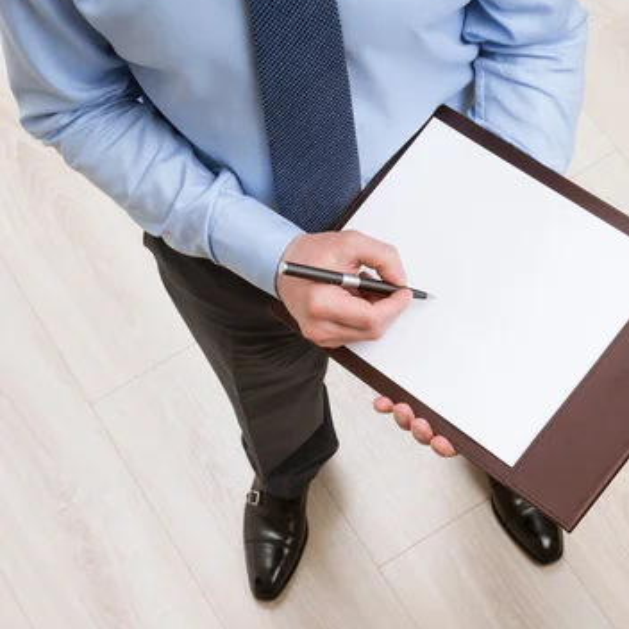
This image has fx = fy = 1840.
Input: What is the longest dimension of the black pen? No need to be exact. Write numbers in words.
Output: Fourteen centimetres.
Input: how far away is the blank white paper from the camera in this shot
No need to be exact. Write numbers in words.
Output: One hundred seventy-two centimetres.
